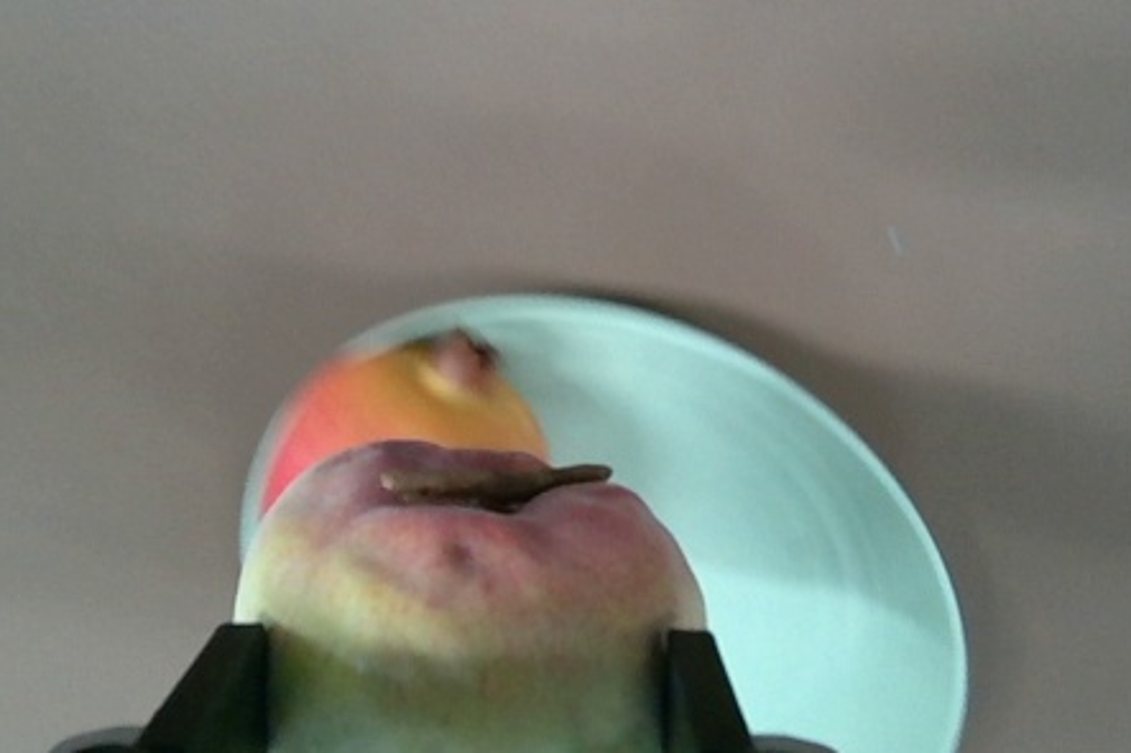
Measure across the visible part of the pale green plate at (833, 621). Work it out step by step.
Real span ≈ 17.9 cm
Edges: (503, 297), (960, 731)
Span in the image = √((960 − 503)² + (731 − 297)²) = 630 px
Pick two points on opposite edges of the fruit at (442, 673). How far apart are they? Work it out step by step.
Real span ≈ 5.8 cm
Edges: (272, 642), (656, 714)
Span in the image = √((656 − 272)² + (714 − 642)²) = 391 px
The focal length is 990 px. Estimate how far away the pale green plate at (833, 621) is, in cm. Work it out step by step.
Depth = focal length × real span / span in the image = 990 × 17.9 / 630 = 28.1 cm
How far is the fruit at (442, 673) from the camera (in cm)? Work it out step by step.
Depth = focal length × real span / span in the image = 990 × 5.8 / 391 = 14.7 cm
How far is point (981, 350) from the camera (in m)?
0.259
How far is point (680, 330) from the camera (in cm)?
26.9
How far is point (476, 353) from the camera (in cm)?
27.9
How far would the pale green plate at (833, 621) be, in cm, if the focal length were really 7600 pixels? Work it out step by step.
Depth = focal length × real span / span in the image = 7600 × 17.9 / 630 = 215.9 cm
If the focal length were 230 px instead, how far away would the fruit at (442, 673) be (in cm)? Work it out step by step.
Depth = focal length × real span / span in the image = 230 × 5.8 / 391 = 3.4 cm
